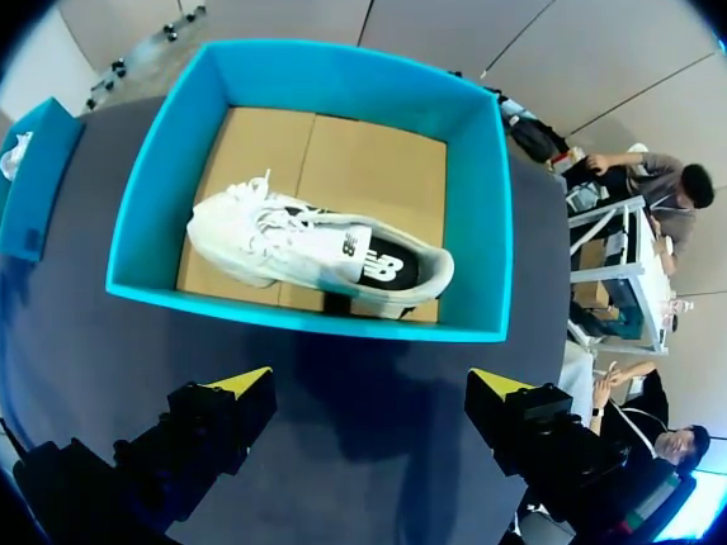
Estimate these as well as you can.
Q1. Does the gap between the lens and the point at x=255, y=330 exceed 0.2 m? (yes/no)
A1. Yes.

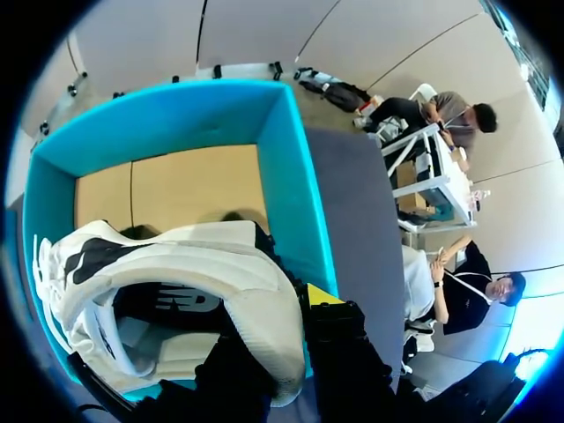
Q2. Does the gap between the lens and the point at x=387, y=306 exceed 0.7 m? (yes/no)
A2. No.

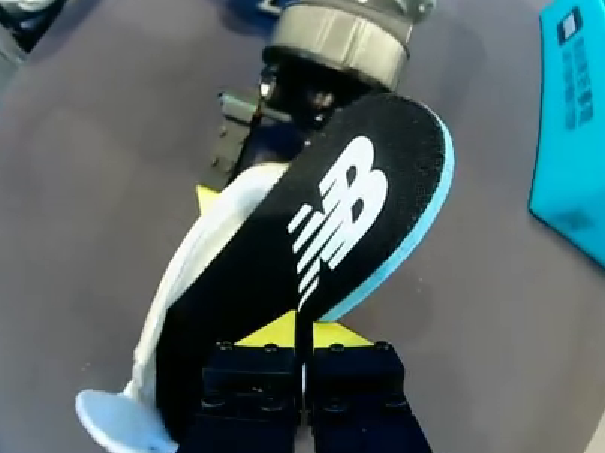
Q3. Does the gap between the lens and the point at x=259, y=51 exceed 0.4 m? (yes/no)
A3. No.

